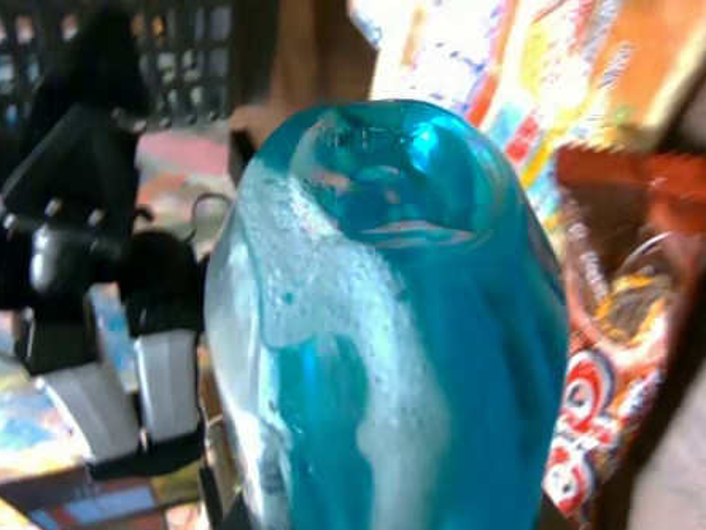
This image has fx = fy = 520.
- Required end-effector translation to the bottle at [391, 319]?
1) 3 mm to the right, then 39 mm up, then 12 mm back
2) 3 mm to the right, then 39 mm down, then 12 mm back
- 1
